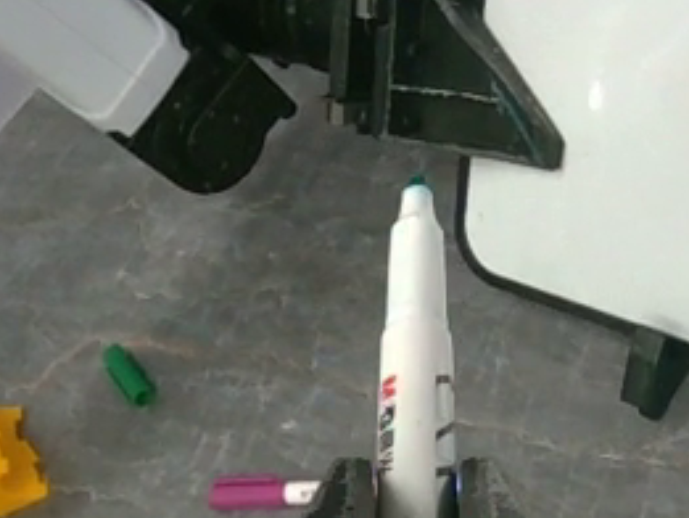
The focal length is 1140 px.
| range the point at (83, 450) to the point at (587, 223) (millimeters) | 285 |
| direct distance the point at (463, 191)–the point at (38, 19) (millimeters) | 191 |
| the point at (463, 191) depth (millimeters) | 515 |
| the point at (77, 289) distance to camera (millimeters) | 661 |
